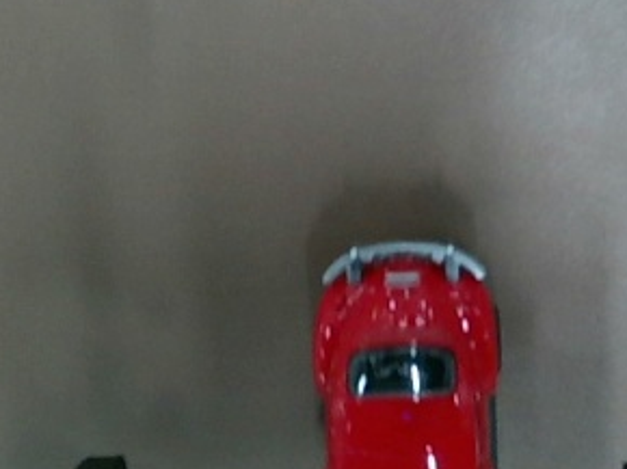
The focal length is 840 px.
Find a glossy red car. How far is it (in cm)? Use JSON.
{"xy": [405, 349], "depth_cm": 18.5}
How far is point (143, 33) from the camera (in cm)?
20.7
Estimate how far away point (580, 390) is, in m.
0.224
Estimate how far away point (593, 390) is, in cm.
22.4
